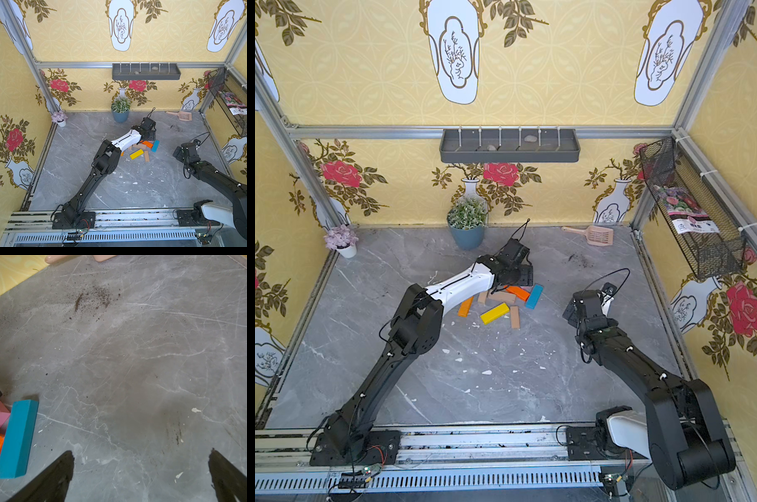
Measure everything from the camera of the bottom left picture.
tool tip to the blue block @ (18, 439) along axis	6.6 cm
